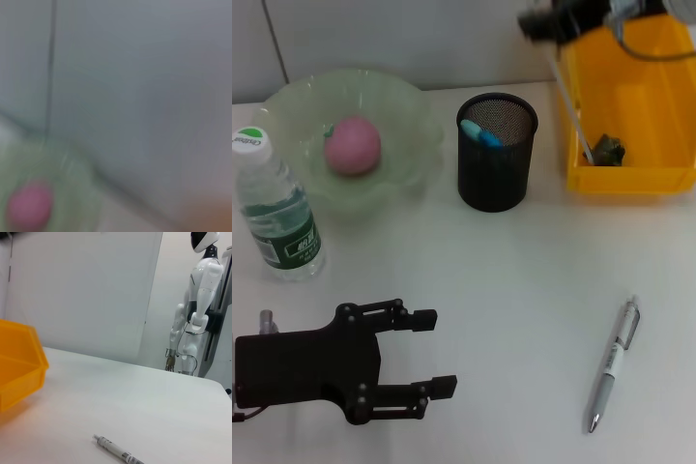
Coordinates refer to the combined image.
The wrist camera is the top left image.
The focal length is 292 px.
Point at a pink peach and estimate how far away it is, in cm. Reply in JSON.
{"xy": [29, 205], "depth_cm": 42.3}
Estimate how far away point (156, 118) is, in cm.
38.9
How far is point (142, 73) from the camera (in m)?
0.37
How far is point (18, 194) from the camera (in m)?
0.46
